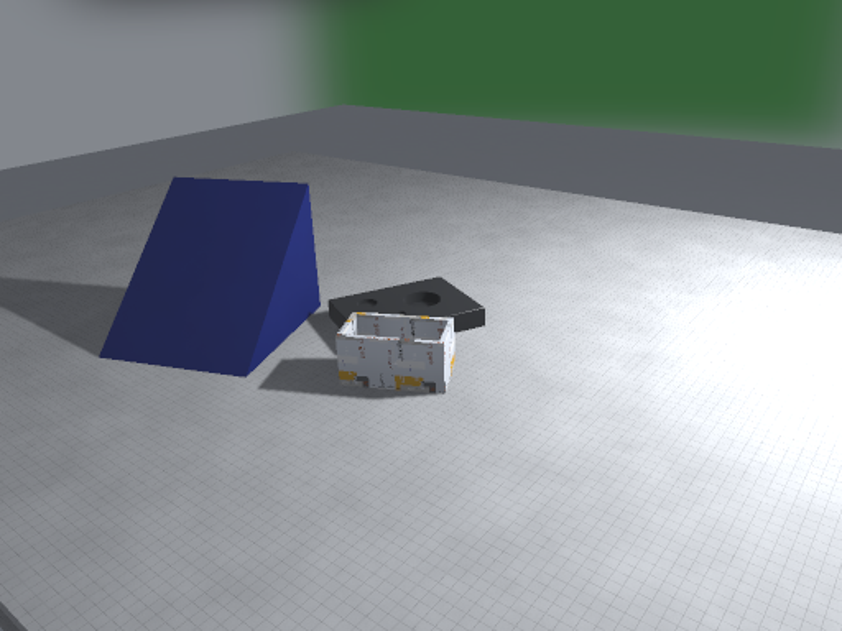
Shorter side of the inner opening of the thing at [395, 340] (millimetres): 41 millimeters
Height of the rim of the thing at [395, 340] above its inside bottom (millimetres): 44 millimeters
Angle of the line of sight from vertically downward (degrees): 65°
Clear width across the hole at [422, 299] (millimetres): 39 millimeters
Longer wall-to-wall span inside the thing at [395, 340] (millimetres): 84 millimeters
